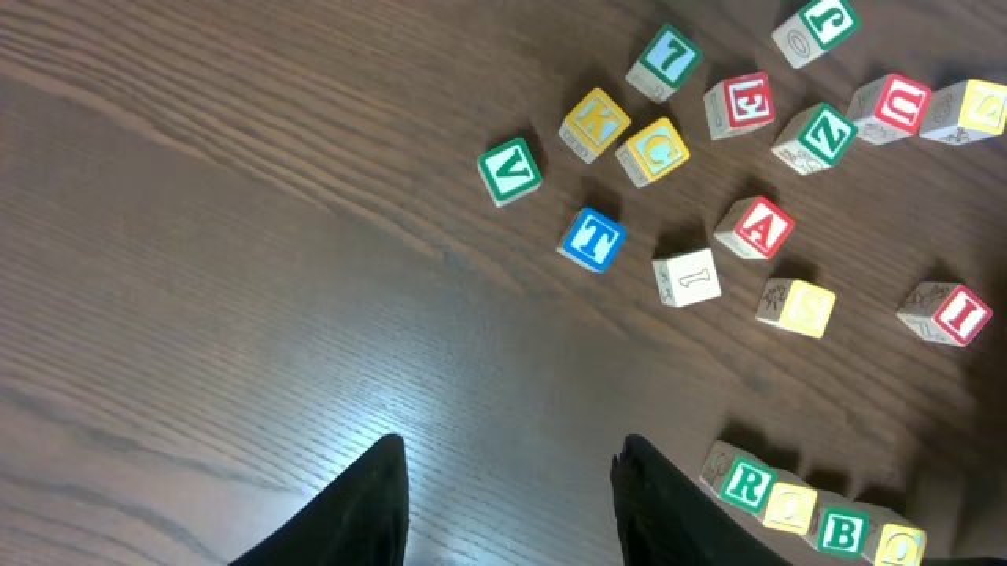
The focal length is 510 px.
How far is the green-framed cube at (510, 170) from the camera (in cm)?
30.6
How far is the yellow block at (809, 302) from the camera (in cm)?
31.9
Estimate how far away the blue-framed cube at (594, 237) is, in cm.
30.8
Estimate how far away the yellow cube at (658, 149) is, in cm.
30.6
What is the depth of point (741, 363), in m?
0.35
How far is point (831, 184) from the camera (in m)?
0.34
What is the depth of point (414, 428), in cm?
34.0
